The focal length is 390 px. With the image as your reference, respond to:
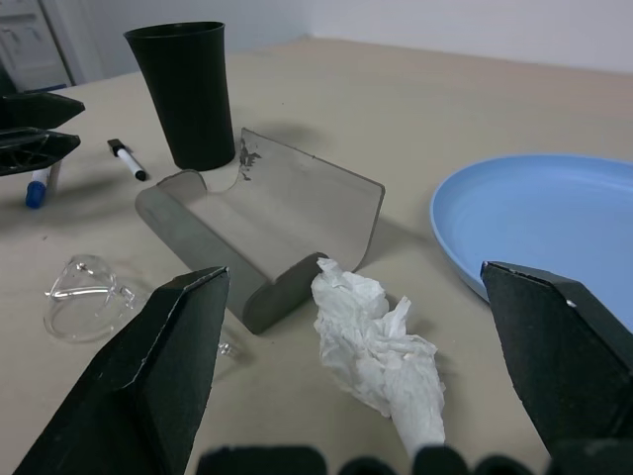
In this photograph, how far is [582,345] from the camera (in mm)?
66

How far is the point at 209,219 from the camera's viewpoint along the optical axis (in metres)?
0.283

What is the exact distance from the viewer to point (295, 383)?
0.561 ft

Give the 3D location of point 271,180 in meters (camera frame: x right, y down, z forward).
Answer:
(-0.031, -0.042, 0.291)

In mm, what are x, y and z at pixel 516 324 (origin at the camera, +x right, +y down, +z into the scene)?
(45, 19, 85)

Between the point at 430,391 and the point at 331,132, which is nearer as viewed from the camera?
the point at 430,391

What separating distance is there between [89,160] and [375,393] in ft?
1.198

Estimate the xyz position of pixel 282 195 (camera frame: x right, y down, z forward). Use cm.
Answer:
(-2.2, -3.1, 28.4)

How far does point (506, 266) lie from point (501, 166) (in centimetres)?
22.5

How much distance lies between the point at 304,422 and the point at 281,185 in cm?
17.0

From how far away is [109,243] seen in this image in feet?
0.877

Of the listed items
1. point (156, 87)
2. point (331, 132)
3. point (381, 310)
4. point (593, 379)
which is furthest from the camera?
point (331, 132)

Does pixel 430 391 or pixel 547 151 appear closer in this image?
pixel 430 391

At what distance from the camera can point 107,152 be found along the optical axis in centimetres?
39.7

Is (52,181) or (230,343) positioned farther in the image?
(52,181)

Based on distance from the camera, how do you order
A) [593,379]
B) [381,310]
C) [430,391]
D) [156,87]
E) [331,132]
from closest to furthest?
[593,379]
[430,391]
[381,310]
[156,87]
[331,132]

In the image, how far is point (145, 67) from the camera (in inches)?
11.69

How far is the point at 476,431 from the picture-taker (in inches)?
5.84

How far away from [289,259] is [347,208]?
0.048 metres

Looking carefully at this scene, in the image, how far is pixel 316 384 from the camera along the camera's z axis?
0.557 feet

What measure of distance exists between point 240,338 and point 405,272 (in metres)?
0.097

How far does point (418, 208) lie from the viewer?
273 mm

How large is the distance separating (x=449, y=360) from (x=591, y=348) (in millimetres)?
118
